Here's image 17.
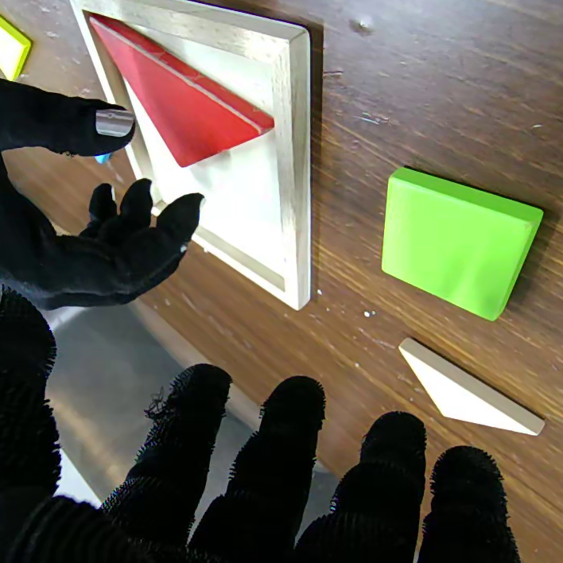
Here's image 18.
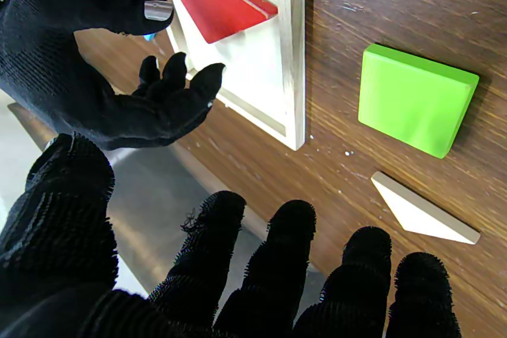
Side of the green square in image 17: right.
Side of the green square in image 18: right.
